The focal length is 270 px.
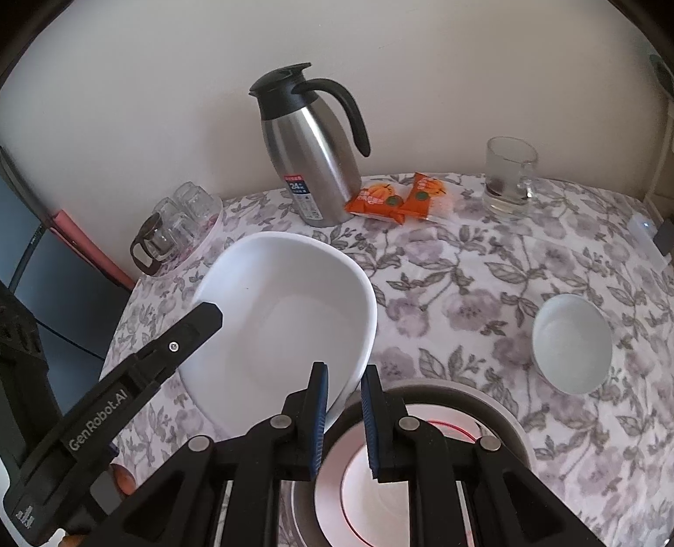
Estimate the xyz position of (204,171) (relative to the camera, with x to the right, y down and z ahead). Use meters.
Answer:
(-0.343, -0.274, 0.604)

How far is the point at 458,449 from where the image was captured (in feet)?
0.203

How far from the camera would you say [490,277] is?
12.40 inches

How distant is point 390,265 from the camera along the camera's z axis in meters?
0.375

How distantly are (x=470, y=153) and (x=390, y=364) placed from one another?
41.5 cm

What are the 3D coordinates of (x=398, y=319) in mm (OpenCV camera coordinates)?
(77, 57, 325)

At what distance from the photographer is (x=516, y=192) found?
311 mm

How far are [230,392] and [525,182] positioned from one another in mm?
404

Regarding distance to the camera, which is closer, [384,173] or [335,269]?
[335,269]

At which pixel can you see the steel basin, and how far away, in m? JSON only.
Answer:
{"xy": [488, 407], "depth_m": 0.182}

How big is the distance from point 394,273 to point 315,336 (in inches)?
9.06

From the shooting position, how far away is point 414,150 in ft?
1.536

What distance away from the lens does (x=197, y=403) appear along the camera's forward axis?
4.69 inches

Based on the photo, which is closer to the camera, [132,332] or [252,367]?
[252,367]

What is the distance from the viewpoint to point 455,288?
0.322m

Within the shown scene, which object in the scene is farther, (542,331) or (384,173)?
(384,173)

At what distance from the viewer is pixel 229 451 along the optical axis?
0.063m

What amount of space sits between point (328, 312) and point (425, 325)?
197 mm
